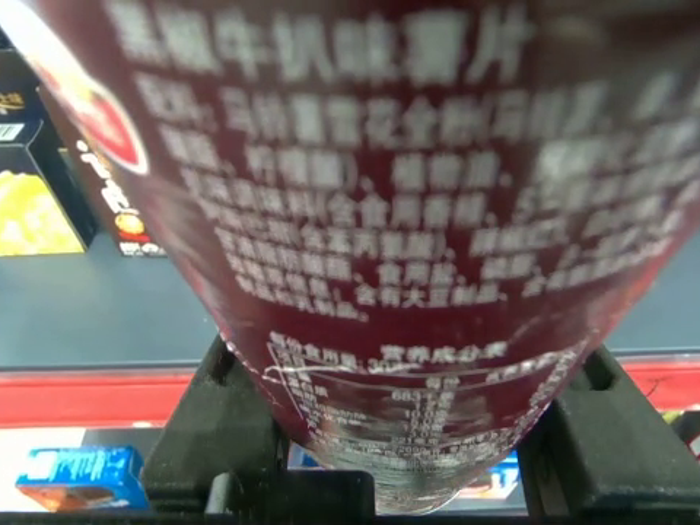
### Pixel <75, 156> is how far from the camera?
Around 0.313 m

### pixel <413, 263> or pixel <16, 196> nearer to camera
Pixel <413, 263>

### Depth ordering question: pixel <509, 489> in front of pixel <659, 298> relative to the camera?
No

### depth check: pixel <311, 426> beyond pixel <92, 492>?
No

### what's the real distance pixel <75, 156> to pixel <16, 196>
Around 0.068 m

